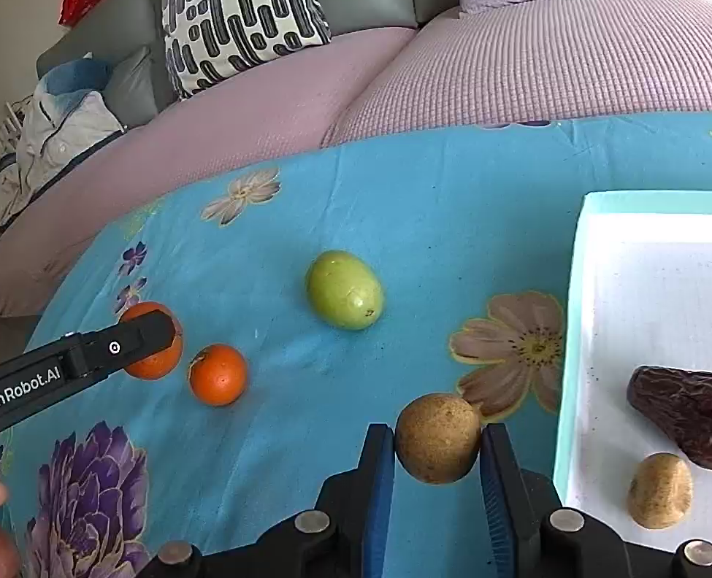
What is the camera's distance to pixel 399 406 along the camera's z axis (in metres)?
0.201

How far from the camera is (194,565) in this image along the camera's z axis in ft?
0.219

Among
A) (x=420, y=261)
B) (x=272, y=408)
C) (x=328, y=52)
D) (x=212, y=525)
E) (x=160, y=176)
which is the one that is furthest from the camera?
(x=328, y=52)

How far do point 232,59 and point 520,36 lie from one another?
1.947ft

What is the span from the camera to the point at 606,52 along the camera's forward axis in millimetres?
352

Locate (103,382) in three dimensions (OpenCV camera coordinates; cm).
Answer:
(-20.9, 7.0, 31.8)

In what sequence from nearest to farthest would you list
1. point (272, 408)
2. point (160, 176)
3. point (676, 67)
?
point (272, 408) < point (676, 67) < point (160, 176)

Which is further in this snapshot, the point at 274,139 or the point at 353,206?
the point at 274,139

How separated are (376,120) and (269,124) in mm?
177

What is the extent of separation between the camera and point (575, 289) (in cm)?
16.5

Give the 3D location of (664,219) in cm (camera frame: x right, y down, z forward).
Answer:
(15.1, -3.8, 18.3)

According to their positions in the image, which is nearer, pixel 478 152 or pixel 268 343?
pixel 268 343

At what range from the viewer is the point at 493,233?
0.824 ft

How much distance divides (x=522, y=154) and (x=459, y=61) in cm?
23.3

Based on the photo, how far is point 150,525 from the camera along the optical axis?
0.208m

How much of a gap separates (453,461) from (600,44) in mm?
458

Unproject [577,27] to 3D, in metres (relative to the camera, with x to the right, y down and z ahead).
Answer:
(0.242, -0.316, 0.413)

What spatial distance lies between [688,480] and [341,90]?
0.628 metres

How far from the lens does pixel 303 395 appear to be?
229mm

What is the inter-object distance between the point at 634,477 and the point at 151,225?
0.490 metres

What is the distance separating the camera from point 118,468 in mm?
247

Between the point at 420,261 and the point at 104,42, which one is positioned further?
the point at 104,42

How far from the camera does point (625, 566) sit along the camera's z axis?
0.055 metres
